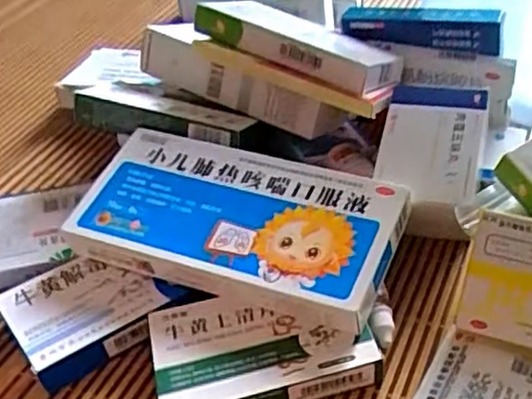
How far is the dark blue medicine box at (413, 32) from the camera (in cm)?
52.4
